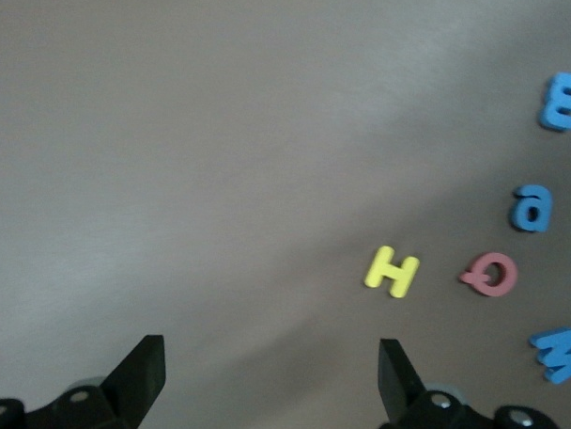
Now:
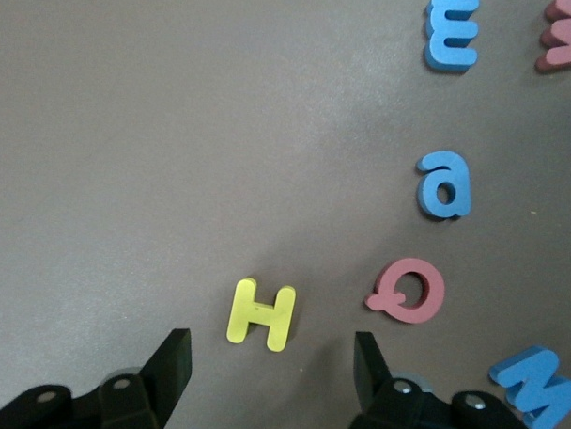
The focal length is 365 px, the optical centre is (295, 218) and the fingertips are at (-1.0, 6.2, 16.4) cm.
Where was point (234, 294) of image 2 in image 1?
[375, 255]
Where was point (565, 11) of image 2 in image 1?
out of view
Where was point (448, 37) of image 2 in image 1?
[560, 106]
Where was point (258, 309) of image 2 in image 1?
[390, 268]
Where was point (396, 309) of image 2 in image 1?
[481, 284]
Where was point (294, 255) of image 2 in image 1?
[418, 237]
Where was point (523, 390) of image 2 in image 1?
[550, 353]
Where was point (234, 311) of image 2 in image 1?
[373, 266]
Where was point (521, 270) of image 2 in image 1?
out of view
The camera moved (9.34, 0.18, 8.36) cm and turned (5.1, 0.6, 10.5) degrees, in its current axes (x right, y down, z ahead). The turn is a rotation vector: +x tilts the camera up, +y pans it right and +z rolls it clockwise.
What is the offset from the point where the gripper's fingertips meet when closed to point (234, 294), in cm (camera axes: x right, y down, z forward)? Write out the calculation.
Match in image 1: (375, 255)
Lens distortion: small
With the camera's turn undone = (375, 255) rotated by (-5.1, -0.6, -10.5) degrees = (380, 273)
Parallax in x = 380 - 234 = 146 px
Pixels from centre = 380 - 295 = 85 px
Depth = (focal length * move right - pixels from centre * move ahead) / parallax = (365 * 9.34 - 85 * 8.36) / 146 = (3409.1 - 710.6) / 146 = 2698.5 / 146 = 18.5 cm
Right of the camera = (x - centre x) * depth / focal length = (234 - 295) * 18.5 / 365 = -3.1 cm
Down from the camera = (y - centre y) * depth / focal length = (294 - 218) * 18.5 / 365 = 3.9 cm
From the fingertips = (right, down, depth) - fingertips = (-3.1, 3.9, 18.5) - (-1.0, 6.2, 16.4) = (-2.1, -2.3, 2.1) cm
If I closed now, would that point be between the fingertips? no
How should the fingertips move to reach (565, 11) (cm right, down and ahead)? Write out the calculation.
Match in image 1: out of view, so can't triangulate
Depth by eye: about 18.3 cm
Right of the camera: about 13.7 cm
Down from the camera: about -10.4 cm
From the fingertips = (right, down, depth) - fingertips = (13.7, -10.4, 18.3) - (-1.0, 6.2, 16.4) = (14.7, -16.6, 1.9) cm
If I closed now, would that point be between the fingertips? no
